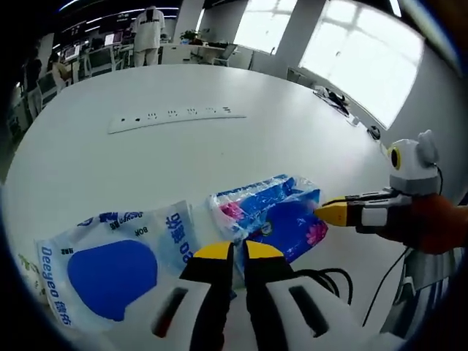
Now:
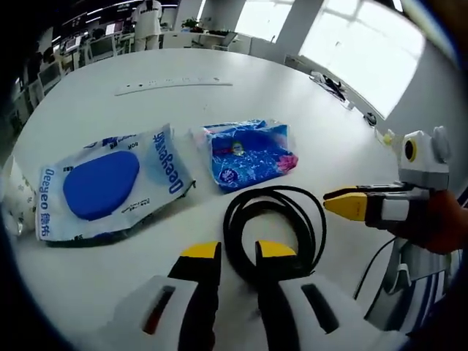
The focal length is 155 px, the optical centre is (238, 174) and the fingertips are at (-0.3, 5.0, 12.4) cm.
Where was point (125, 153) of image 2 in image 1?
[135, 243]
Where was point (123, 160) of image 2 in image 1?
[134, 252]
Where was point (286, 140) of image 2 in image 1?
[316, 204]
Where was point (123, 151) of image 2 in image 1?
[133, 241]
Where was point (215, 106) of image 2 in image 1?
[229, 147]
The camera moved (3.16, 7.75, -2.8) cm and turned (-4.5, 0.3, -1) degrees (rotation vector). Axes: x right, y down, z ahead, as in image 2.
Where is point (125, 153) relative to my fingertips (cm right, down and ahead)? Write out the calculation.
Same point in image 1: (135, 243)
Lens distortion: too large to triangulate
Depth by eye ≈ 14.1 cm
Right of the camera ≈ -12.9 cm
Down from the camera ≈ -2.5 cm
Offset = (right, down, depth) - fingertips = (-12.9, -2.5, 14.1) - (-0.3, 5.0, 12.4) = (-12.6, -7.5, 1.7) cm
Between the fingers? no
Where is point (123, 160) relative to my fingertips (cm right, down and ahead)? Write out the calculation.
Same point in image 1: (134, 252)
Lens distortion: too large to triangulate
Depth by eye ≈ 13.6 cm
Right of the camera ≈ -12.8 cm
Down from the camera ≈ -1.6 cm
Offset = (right, down, depth) - fingertips = (-12.8, -1.6, 13.6) - (-0.3, 5.0, 12.4) = (-12.5, -6.6, 1.2) cm
Between the fingers? no
